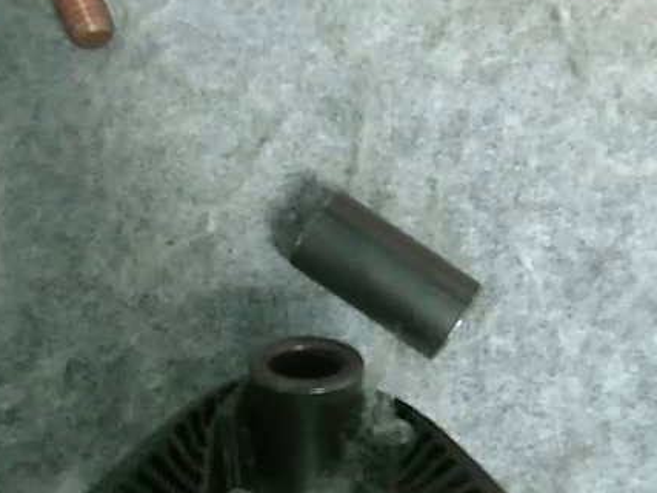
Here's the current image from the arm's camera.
Can you tell how far the upright black sleeve @ (302,464) is from the camera? From the lens, the upright black sleeve @ (302,464) is about 4.1 inches away.
Can you tell how far the point at (408,11) is from the camera? From the lens, the point at (408,11) is about 6.1 inches away.
Can you tell how far the point at (77,268) is from the camera? From the lens, the point at (77,268) is about 5.3 inches away.
Can you tell how far the point at (416,264) is from the camera? From the lens, the point at (416,264) is about 5.0 inches away.
Can you tell how far the point at (191,410) is from the camera? From the lens, the point at (191,410) is about 4.3 inches away.
Can you tell how far the point at (216,487) is from the camera? From the lens, the point at (216,487) is about 3.9 inches away.
